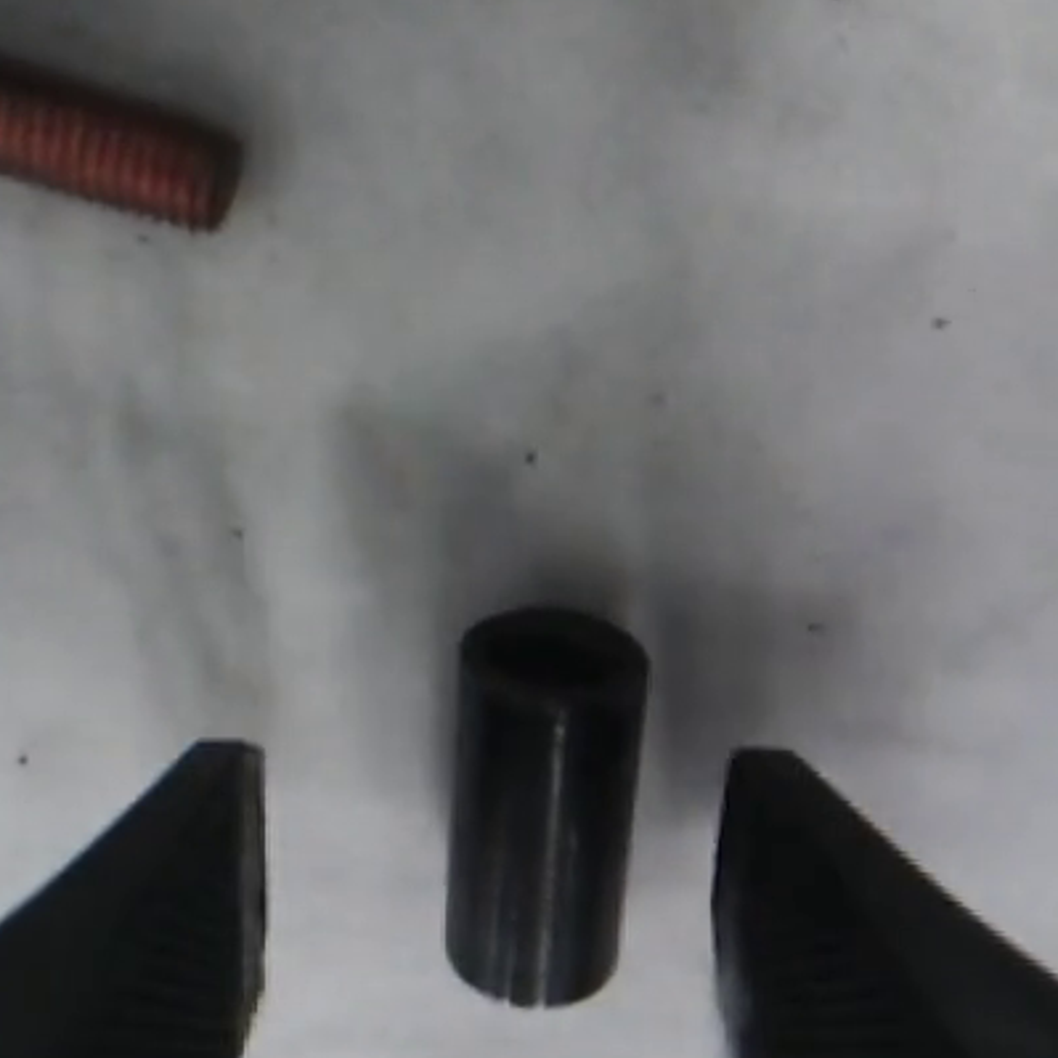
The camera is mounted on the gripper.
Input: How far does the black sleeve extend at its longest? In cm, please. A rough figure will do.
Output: About 4 cm.
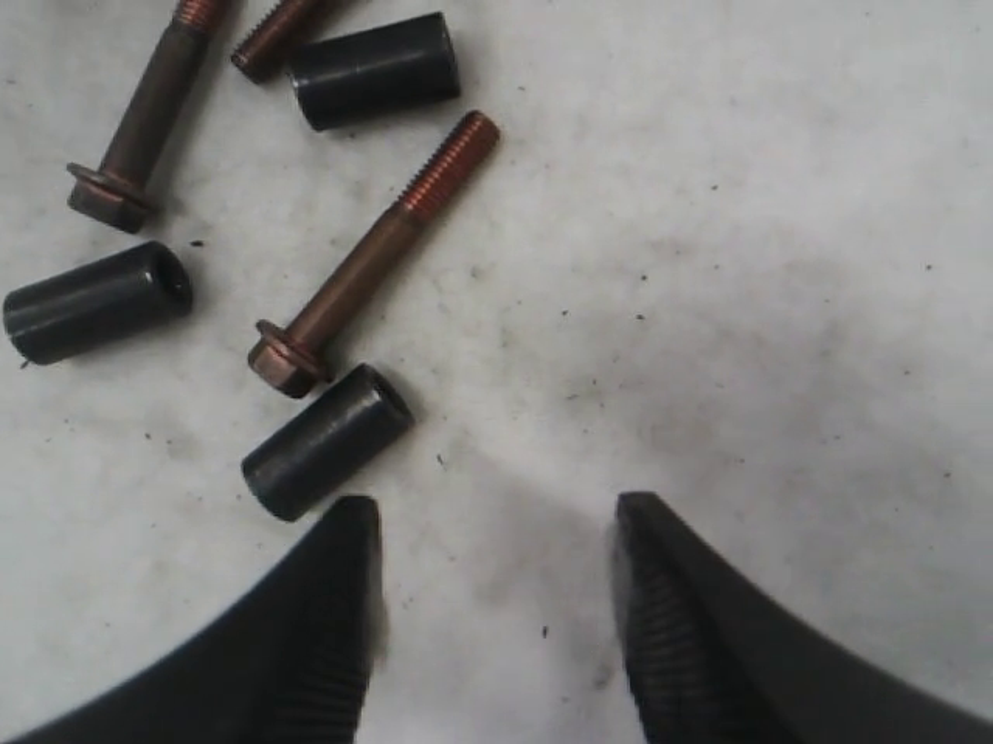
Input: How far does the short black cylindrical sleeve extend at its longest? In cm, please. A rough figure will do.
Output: About 4 cm.
